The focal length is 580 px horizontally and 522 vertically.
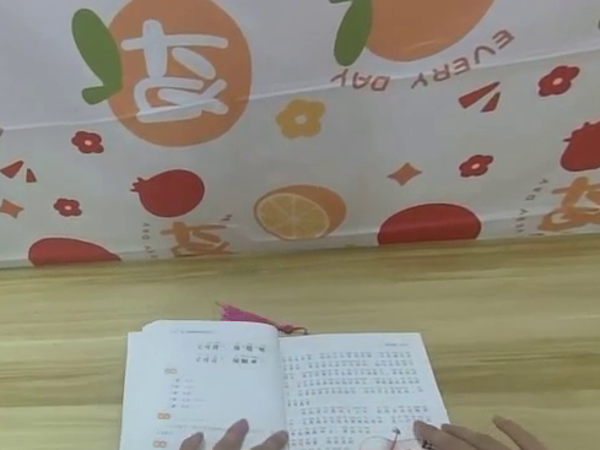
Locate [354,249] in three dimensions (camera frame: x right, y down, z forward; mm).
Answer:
(61, 33, 725)

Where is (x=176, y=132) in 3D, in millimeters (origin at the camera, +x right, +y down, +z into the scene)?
(-113, -95, 537)

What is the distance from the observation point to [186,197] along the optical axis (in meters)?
0.609

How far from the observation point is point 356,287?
67.3 cm

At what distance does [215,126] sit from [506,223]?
0.370m

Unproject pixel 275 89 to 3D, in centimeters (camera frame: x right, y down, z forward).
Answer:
(-2.3, -12.9, 52.6)

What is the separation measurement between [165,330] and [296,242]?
0.727 ft

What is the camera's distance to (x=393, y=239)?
72.4 centimetres

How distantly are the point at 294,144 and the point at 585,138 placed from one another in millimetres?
277

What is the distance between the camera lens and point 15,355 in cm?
55.6

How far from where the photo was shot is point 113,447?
1.590 feet

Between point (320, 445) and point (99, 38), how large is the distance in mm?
420

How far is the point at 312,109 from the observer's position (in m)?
0.549

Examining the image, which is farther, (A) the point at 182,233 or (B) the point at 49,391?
(A) the point at 182,233

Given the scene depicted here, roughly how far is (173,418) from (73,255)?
0.910 feet

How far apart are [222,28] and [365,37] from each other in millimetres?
113

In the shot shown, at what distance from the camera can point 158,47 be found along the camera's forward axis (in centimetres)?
47.4

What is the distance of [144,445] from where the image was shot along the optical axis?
478 mm

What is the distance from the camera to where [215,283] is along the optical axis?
666 millimetres
